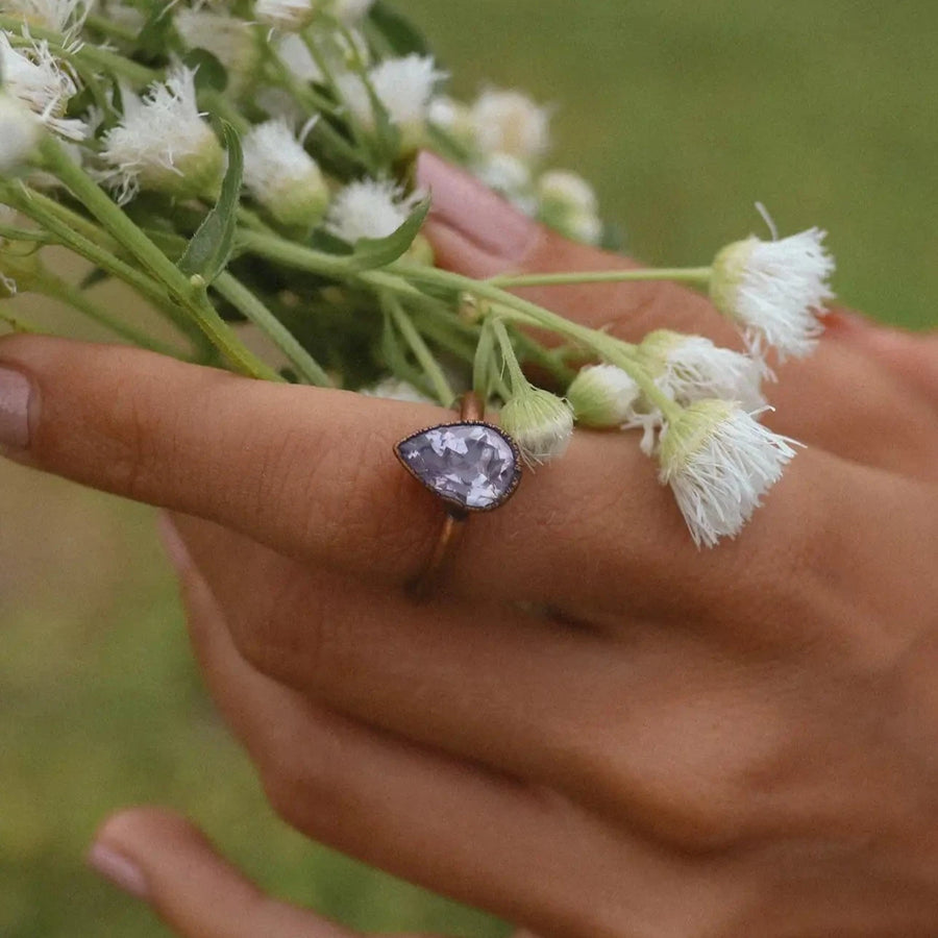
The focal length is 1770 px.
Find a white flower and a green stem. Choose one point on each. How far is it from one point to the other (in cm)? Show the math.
White flower: pixel (719, 467), depth ≈ 16.8 cm
Green stem: pixel (549, 323), depth ≈ 17.0 cm
Difference in the image plane ≈ 2.1 cm
Depth difference = 17.0 - 16.8 = 0.2 cm
Distance = √(difference in the image plane² + depth difference²) = √(2.1² + 0.2²) = 2.1 cm
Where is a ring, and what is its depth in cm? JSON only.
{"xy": [459, 476], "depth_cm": 16.0}
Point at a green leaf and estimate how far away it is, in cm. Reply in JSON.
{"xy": [217, 221], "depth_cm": 15.8}
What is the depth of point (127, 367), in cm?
17.0
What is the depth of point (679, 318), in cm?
20.3
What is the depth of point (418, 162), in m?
0.205
